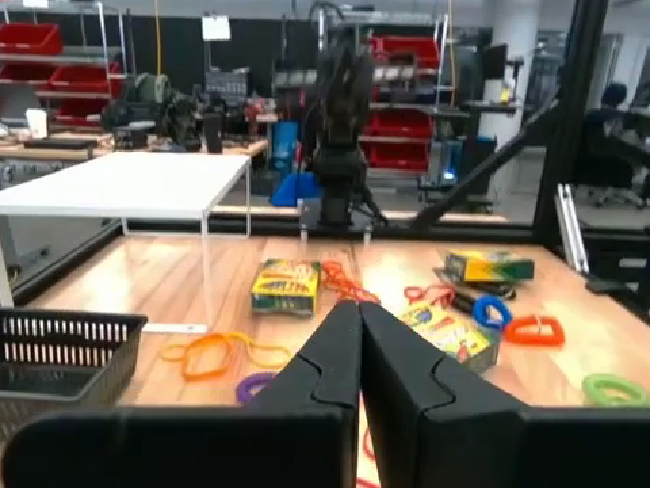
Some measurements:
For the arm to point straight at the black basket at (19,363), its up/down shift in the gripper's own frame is 17.7 cm down.
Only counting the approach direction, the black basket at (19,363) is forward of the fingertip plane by 23.6 cm.
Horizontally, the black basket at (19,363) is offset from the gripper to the left.
